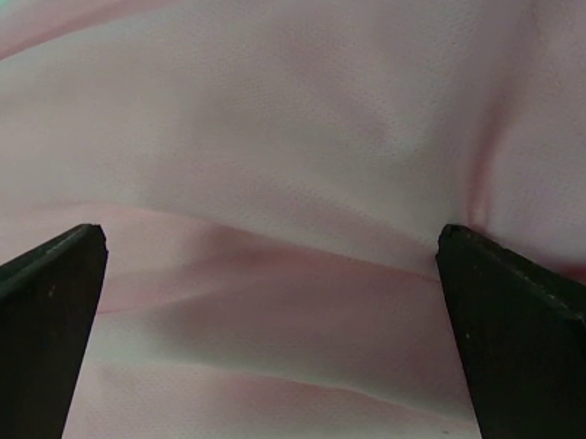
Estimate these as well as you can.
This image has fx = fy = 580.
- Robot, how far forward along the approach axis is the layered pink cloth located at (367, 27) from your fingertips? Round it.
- About 4 cm, forward only.
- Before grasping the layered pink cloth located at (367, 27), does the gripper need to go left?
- Nope
